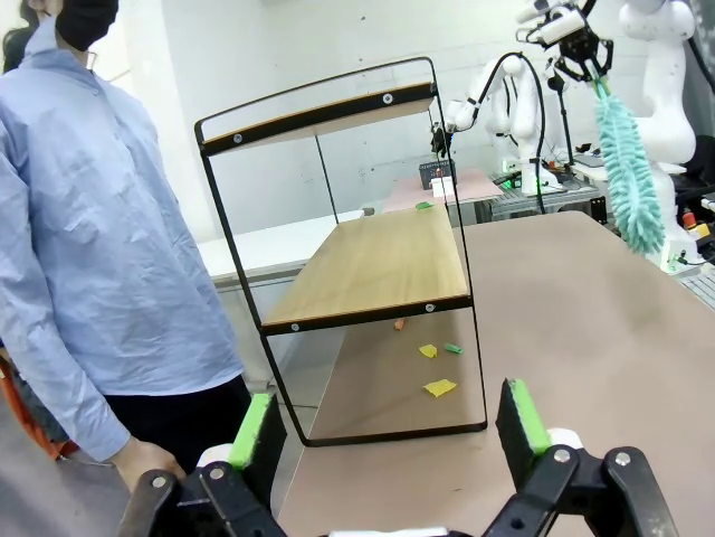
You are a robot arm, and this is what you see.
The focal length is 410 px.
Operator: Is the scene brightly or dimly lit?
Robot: Brightly lit
Operator: How far does point 455,76 lie from the point of view of this shot? Round it.
Robot: Around 319 centimeters.
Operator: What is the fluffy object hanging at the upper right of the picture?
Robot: A light teal duster
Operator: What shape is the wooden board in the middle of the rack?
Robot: Rectangular
Operator: How far apart, point to point, are point 580,399 and the shelf @ 369,262? Round it.
Robot: Roughly 30 centimeters in a straight line.
Operator: Is the separation between the shelf @ 369,262 and the camera under 100 centimeters?
Robot: Yes
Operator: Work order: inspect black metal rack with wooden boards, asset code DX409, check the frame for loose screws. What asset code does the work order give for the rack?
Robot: DX409
